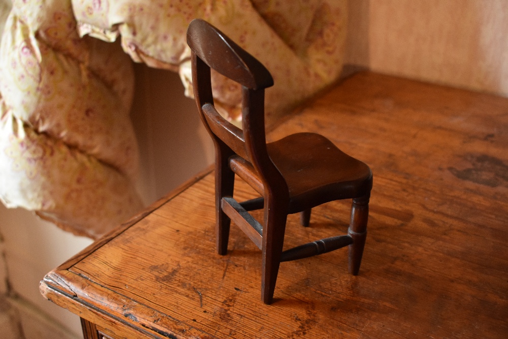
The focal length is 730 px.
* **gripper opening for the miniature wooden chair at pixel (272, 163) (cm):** 10.5
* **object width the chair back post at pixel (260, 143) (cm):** 1.6
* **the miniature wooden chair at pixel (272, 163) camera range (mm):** 587
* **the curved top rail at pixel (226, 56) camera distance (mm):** 560
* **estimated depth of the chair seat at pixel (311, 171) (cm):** 63.9
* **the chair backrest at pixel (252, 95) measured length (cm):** 14.5
